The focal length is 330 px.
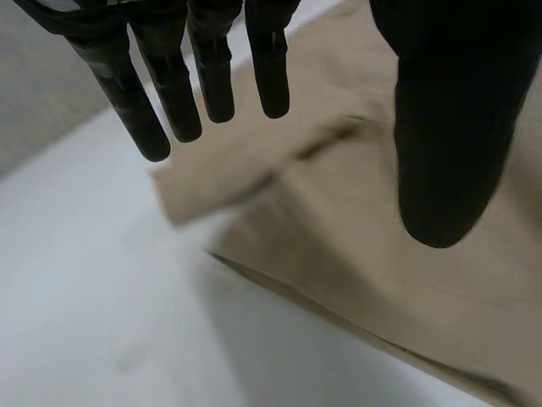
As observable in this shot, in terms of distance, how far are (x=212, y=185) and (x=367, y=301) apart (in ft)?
0.629

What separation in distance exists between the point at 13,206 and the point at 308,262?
48.2 cm

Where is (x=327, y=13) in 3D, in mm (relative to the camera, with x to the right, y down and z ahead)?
(90, -313, 534)

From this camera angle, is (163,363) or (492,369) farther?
(163,363)

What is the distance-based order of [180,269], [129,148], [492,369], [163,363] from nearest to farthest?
[492,369] → [163,363] → [180,269] → [129,148]

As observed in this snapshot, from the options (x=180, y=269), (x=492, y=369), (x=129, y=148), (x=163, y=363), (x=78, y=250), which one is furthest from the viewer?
(x=129, y=148)

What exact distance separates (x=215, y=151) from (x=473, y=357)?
295 mm

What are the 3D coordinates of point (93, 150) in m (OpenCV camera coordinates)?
(-0.277, -0.087, 0.514)

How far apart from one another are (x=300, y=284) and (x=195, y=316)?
7.6 cm

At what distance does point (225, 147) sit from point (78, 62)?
1.418 feet

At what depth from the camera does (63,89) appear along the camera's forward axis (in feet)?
1.994

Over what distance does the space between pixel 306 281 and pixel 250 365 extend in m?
0.060

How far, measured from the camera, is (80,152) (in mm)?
533

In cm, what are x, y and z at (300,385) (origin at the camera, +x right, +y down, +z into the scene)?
(1.5, 9.3, 17.2)

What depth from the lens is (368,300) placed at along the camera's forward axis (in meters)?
0.189

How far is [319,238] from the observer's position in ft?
0.764

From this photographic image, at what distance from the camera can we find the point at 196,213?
11.99 inches

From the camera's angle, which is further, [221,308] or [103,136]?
[103,136]

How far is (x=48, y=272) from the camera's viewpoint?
1.070 feet

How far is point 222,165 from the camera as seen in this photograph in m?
0.342

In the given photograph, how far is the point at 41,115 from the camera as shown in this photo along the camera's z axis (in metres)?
0.608

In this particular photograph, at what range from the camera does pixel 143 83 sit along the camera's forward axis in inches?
26.39

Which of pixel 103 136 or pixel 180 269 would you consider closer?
pixel 180 269
